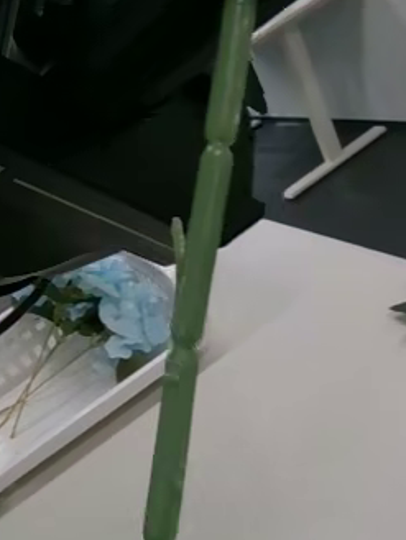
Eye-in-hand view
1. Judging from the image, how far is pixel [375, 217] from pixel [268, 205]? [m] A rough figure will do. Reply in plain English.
0.6 metres or so.
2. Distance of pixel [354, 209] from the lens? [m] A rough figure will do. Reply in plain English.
About 2.6 metres from the camera.
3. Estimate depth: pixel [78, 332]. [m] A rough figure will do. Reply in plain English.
Approximately 0.9 metres.
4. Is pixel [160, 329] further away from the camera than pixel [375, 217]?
No
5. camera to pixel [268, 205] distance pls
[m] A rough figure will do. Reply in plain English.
2.9 metres.
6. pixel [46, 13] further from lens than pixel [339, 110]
No
